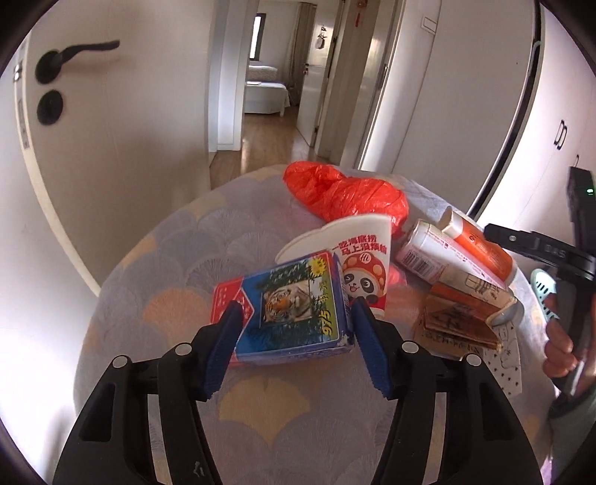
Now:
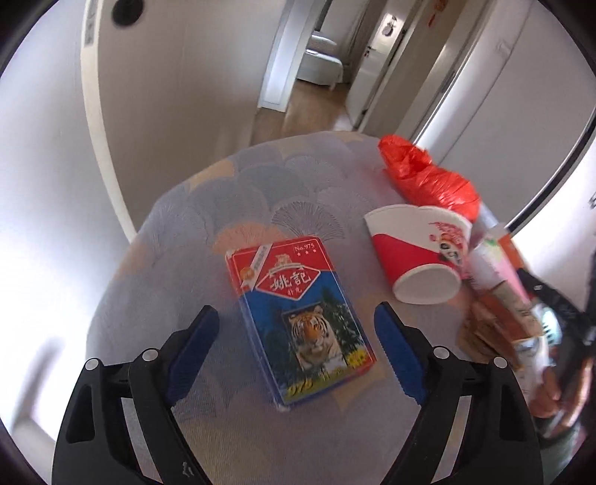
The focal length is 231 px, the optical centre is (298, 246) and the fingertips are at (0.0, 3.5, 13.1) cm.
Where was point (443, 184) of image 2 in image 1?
[352, 195]
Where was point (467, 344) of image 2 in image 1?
[423, 340]
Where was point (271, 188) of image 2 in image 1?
[185, 253]
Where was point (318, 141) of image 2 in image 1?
[233, 189]
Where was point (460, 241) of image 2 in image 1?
[380, 245]
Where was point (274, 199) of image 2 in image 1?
[188, 264]
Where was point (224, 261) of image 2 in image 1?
[153, 327]
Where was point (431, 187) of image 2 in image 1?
[340, 203]
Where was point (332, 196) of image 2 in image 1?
[242, 244]
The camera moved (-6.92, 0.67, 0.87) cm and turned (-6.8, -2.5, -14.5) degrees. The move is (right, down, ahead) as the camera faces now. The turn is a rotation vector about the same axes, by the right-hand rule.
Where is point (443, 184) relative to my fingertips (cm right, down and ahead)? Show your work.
Same point in image 1: (352, 195)
Lens distortion: too large to triangulate
Depth ~ 17.7 cm
Right of the camera ~ 13.4 cm
Down from the camera ~ -5.8 cm
Offset = (right, down, depth) - fingertips = (13.4, -5.8, 17.7) - (0.0, 3.5, 13.1) = (13.4, -9.3, 4.6) cm
Would the fingertips close on that exact spot? no
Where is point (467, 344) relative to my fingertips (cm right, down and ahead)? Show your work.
Same point in image 1: (423, 340)
Lens distortion: too large to triangulate
Depth ~ 14.7 cm
Right of the camera ~ 14.8 cm
Down from the camera ~ 8.5 cm
Offset = (right, down, depth) - fingertips = (14.8, 8.5, 14.7) - (0.0, 3.5, 13.1) = (14.8, 5.0, 1.6) cm
Would the fingertips close on that exact spot? no
